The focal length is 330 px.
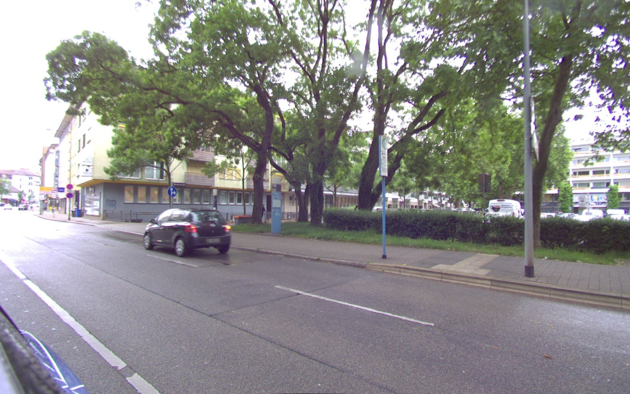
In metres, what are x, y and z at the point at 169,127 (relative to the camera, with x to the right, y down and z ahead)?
(-10.31, -4.87, 24.08)

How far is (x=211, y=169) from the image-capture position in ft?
110

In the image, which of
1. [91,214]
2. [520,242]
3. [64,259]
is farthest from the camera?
[91,214]

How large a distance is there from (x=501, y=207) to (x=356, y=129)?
15.2 metres

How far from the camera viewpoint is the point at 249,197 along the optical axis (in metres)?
46.4

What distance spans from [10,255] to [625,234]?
18.4 metres

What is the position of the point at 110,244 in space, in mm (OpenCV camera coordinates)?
(-8031, 1907, 13139)

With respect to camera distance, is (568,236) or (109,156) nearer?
(568,236)

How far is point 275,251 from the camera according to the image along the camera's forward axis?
37.1 ft

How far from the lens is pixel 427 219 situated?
45.7 feet

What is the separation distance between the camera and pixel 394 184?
23323 mm

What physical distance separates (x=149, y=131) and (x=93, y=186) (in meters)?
19.0

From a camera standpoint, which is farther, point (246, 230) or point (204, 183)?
point (204, 183)

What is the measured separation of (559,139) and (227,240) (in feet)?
178

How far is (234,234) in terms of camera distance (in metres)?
10.2

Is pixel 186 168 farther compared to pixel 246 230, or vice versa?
pixel 186 168

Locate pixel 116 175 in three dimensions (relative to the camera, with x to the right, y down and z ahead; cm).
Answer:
(-1644, -173, 2788)

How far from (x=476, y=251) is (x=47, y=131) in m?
38.4

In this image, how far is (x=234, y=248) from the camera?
401 inches

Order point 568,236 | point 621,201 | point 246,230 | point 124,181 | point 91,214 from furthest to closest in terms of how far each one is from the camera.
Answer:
point 621,201
point 91,214
point 124,181
point 246,230
point 568,236

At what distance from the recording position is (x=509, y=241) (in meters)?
12.2

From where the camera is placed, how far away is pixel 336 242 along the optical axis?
13.4 meters

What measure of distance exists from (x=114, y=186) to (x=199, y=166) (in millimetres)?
9557
